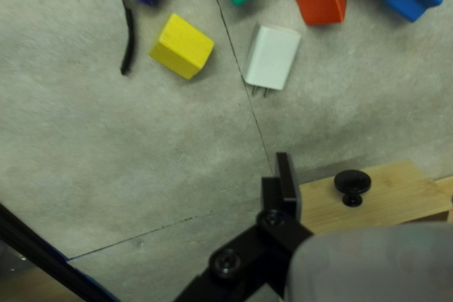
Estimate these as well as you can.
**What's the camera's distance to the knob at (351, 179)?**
260mm

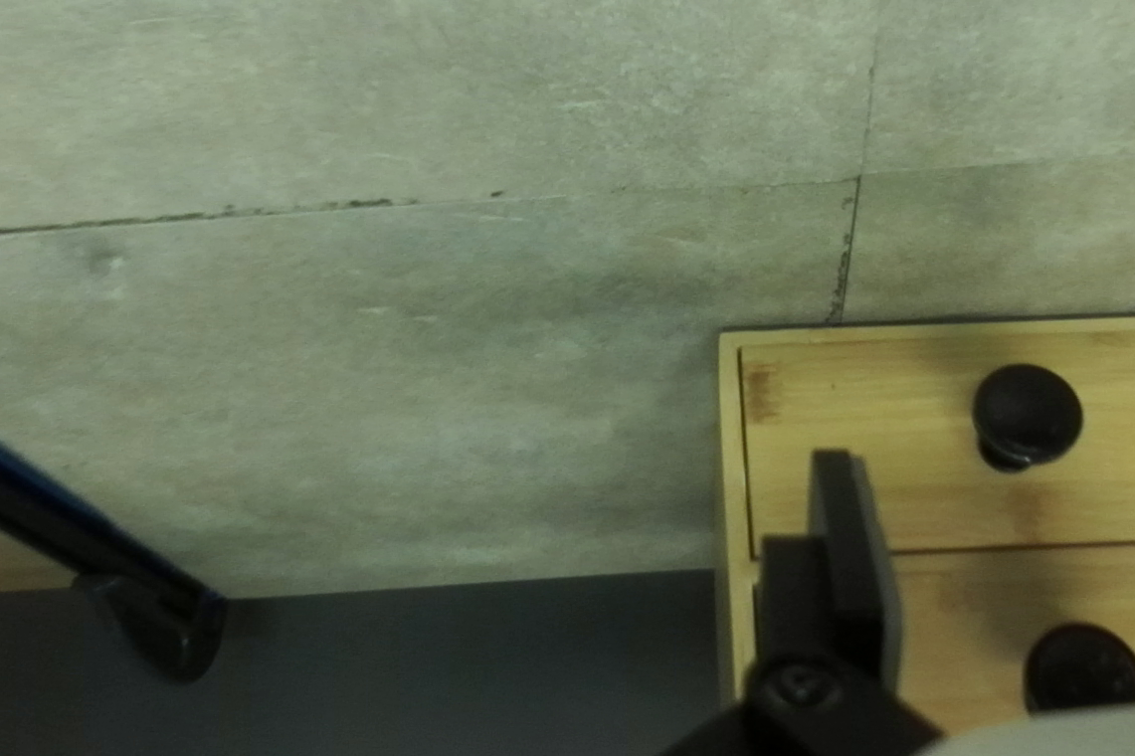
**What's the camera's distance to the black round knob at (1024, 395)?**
299mm

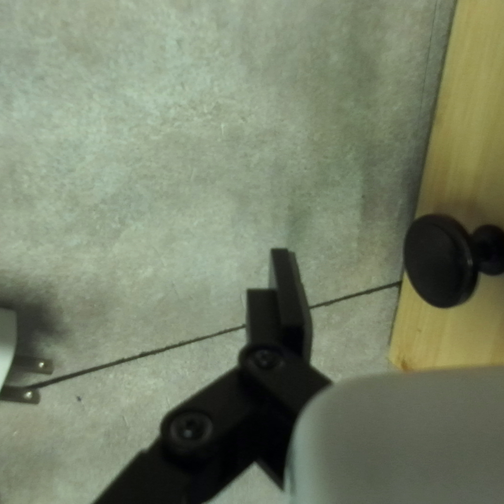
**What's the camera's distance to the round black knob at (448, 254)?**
166mm

